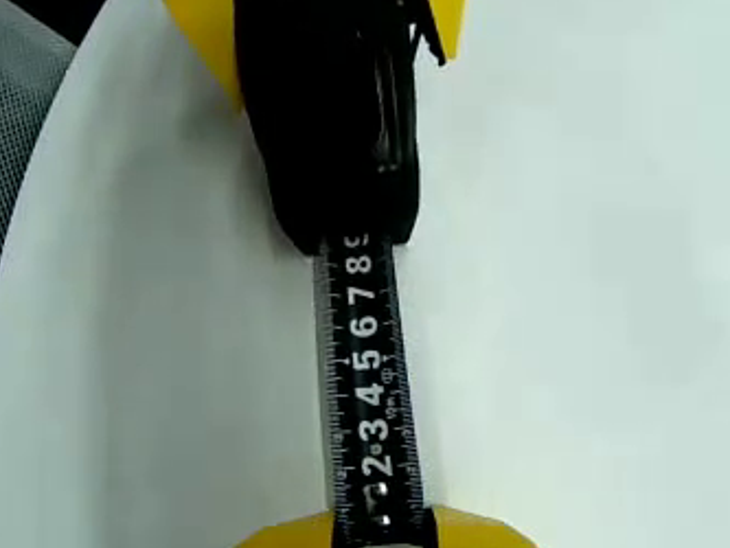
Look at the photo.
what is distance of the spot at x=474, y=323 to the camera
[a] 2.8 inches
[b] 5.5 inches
b
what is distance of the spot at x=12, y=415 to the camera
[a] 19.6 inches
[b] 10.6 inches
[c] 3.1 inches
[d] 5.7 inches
d
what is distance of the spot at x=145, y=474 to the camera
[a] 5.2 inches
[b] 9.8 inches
a
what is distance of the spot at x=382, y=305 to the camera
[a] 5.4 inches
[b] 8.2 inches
a
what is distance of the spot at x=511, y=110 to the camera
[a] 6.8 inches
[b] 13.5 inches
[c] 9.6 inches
a
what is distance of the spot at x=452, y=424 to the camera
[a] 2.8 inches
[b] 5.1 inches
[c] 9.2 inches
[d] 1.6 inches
b
